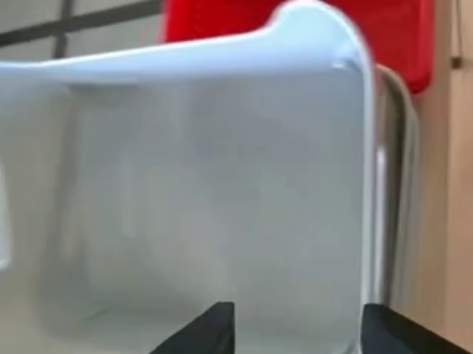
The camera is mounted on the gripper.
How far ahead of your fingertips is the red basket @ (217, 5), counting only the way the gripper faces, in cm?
25.8 centimeters along the approach axis.
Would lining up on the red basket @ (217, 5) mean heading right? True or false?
False.
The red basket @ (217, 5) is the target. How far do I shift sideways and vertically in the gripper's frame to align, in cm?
The gripper should go 4.3 centimeters to the left and 9.8 centimeters up.
